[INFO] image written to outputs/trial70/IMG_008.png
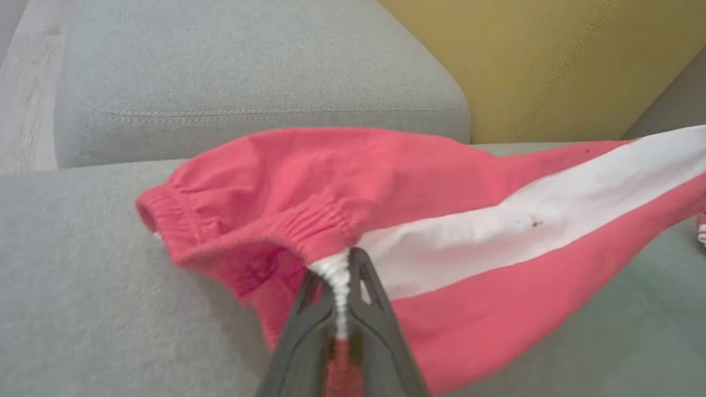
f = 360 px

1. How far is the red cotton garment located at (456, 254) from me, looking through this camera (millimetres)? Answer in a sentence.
It's 146 mm away.
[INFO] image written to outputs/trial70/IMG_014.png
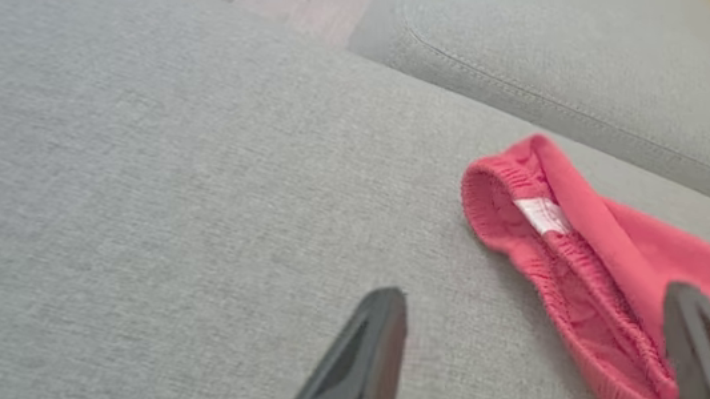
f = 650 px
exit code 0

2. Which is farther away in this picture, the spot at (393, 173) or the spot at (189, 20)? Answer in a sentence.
The spot at (189, 20) is farther.
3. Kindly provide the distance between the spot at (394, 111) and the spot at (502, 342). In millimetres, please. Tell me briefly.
173 mm
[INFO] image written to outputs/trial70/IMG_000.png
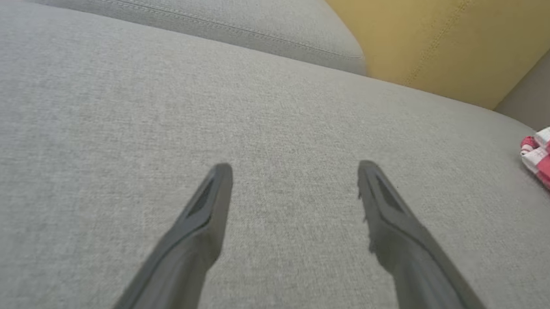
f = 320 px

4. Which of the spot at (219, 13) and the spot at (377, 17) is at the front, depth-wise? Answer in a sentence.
The closer one is the spot at (219, 13).
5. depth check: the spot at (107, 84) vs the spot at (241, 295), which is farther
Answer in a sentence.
My answer is the spot at (107, 84).
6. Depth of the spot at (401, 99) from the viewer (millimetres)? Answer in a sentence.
I'd estimate 384 mm.
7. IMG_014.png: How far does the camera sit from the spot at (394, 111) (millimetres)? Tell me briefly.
376 mm.
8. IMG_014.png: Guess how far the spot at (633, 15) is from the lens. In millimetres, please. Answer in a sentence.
The camera is 728 mm from the spot at (633, 15).
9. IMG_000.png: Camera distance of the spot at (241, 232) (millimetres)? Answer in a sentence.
I'd estimate 162 mm.
